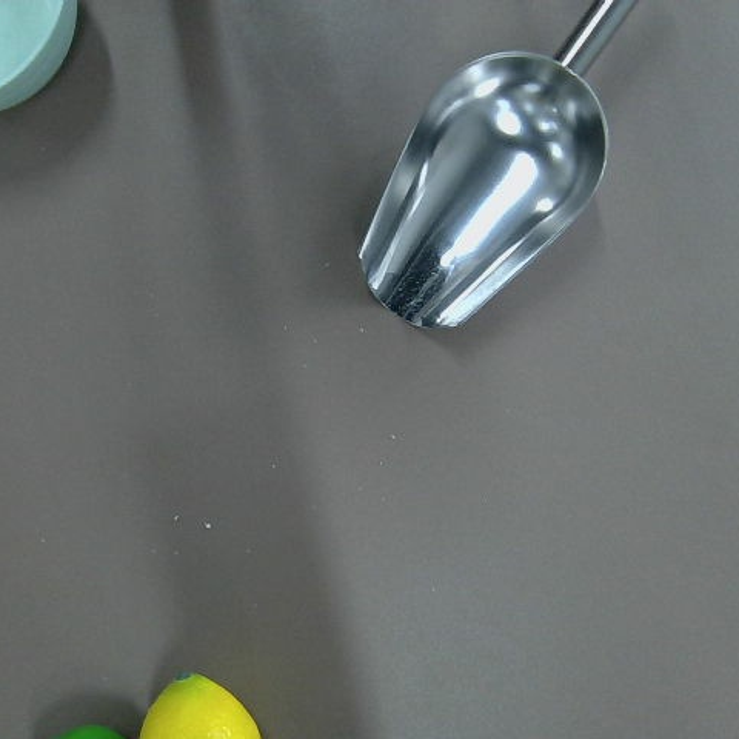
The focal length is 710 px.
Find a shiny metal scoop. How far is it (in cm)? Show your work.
Location: (499, 168)
Edges: (430, 106), (587, 200)
Size in pixels = sqrt((587 - 430)^2 + (200 - 106)^2) = 183 px
Real size: about 9.5 cm
Distance = focal length * real size / size in pixels = 710 * 9.5 / 183 = 36.9 cm
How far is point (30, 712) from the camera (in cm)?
41.7
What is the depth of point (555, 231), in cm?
37.0
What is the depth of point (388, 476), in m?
0.400
